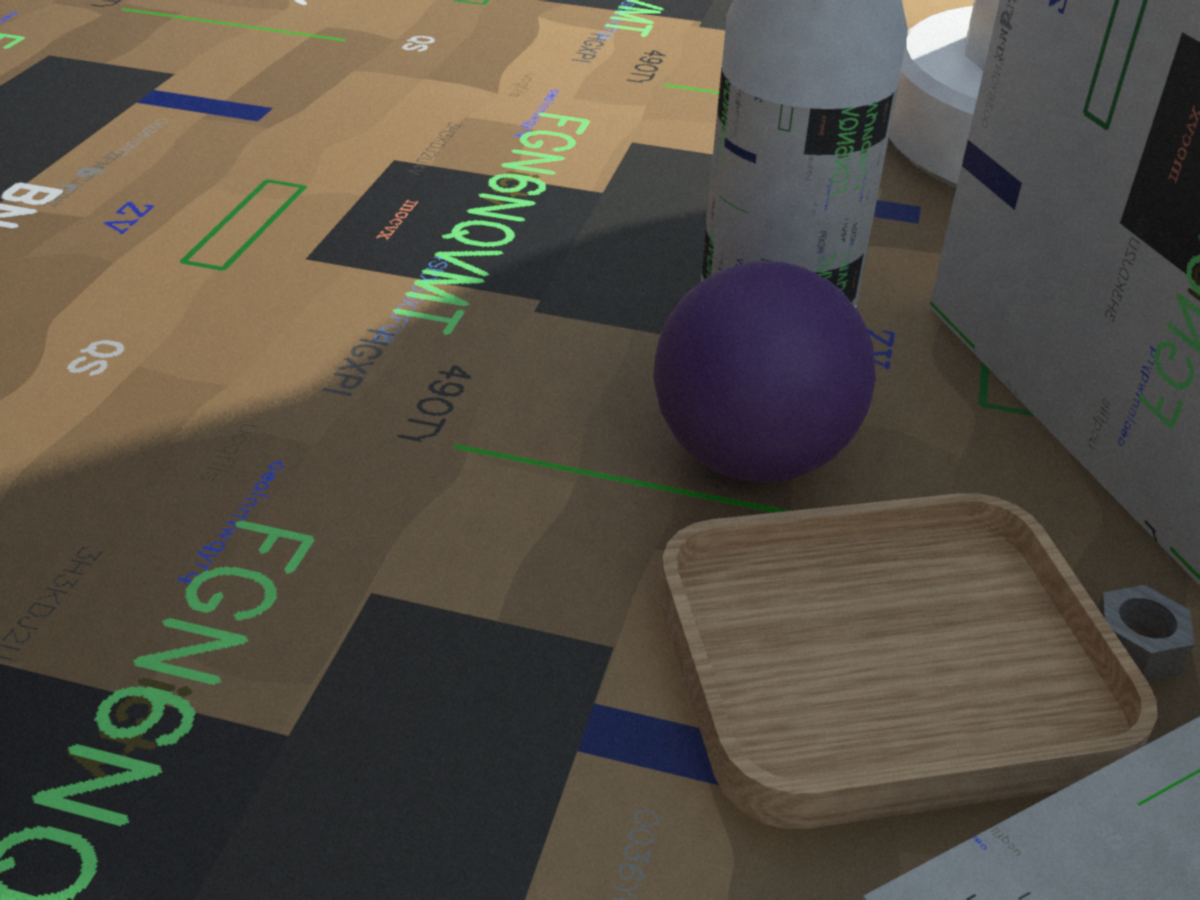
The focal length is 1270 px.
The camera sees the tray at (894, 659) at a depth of 11.3in.
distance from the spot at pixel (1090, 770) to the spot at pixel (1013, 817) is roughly 1.8in
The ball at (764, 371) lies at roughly 11.9in from the camera.
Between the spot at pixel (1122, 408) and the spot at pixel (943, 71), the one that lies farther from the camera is the spot at pixel (943, 71).
